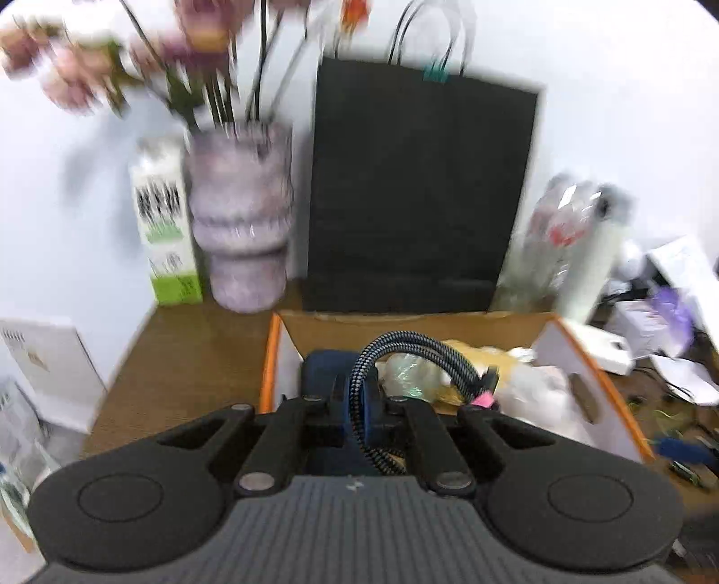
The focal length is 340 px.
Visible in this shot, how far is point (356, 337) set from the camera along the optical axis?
345 mm

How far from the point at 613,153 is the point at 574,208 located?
15.2 cm

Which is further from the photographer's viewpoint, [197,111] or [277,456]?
[197,111]

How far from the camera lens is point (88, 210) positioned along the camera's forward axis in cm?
43.7

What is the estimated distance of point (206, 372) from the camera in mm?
340

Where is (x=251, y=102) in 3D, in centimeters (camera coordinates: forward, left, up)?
(28.3, 10.6, 20.1)

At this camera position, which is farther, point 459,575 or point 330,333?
point 330,333

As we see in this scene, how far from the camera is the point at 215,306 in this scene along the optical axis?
440 millimetres

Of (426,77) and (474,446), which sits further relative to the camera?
(426,77)

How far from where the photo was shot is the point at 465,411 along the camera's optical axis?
9.2cm

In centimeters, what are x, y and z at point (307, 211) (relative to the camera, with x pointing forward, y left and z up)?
(46.8, 7.1, 12.9)

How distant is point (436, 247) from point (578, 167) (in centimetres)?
31.8

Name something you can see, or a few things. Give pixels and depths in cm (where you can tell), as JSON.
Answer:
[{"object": "orange cardboard box", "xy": [270, 360], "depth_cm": 26.9}, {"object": "coiled braided cable", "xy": [414, 347]}]

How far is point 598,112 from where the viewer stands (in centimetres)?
38.0

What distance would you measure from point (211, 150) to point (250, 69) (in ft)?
0.473

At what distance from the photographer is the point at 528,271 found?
17.87 inches

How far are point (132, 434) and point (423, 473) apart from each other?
0.322m

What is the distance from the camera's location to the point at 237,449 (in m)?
0.076
